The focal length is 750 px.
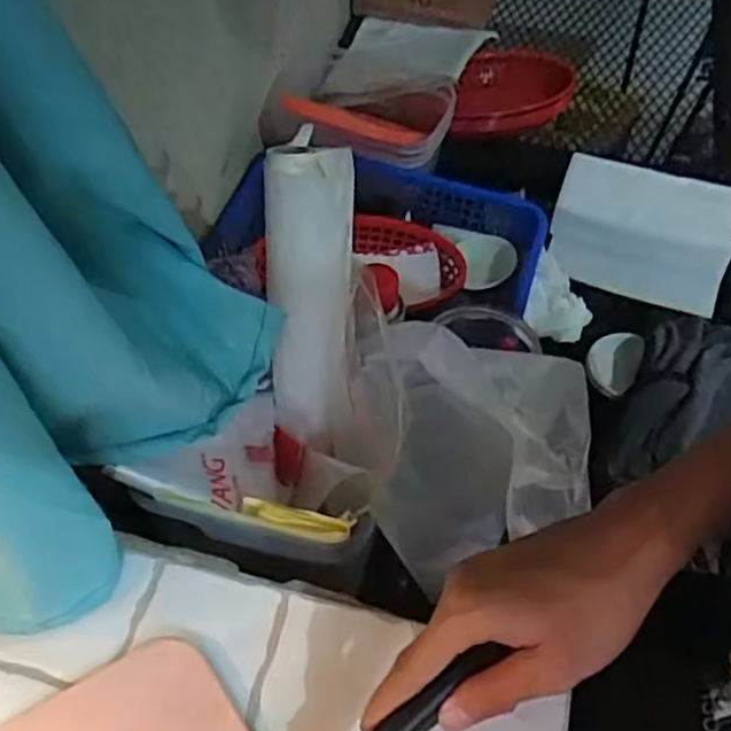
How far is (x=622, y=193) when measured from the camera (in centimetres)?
85.6

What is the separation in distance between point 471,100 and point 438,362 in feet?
1.970

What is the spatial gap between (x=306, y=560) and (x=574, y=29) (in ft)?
3.619

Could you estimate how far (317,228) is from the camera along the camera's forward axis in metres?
0.521

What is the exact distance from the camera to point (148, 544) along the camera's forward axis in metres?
0.467

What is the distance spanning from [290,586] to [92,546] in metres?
0.120

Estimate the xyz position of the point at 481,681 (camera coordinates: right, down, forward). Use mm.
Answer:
(53, 145, 343)

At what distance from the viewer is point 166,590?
1.446 feet

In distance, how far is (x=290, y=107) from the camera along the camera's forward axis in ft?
2.601

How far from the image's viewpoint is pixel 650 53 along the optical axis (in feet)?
4.514

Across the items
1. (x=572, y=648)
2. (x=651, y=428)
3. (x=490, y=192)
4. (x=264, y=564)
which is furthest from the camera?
(x=490, y=192)

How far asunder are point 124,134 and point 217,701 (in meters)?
0.294

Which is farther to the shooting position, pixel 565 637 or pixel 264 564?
pixel 264 564

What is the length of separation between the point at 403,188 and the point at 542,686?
0.603m

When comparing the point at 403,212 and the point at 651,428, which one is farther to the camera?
the point at 403,212

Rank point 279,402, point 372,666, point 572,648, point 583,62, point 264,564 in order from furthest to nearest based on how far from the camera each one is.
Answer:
point 583,62, point 279,402, point 264,564, point 372,666, point 572,648

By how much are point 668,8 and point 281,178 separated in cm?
115.1

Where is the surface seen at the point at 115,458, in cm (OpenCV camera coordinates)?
(-15.6, 5.8, 46.4)

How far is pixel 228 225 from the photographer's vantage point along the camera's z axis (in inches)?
34.77

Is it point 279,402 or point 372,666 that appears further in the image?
point 279,402

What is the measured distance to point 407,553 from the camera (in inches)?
18.88

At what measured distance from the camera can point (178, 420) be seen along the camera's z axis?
1.518 ft

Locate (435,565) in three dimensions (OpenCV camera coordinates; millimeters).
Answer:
(45, 128, 477)
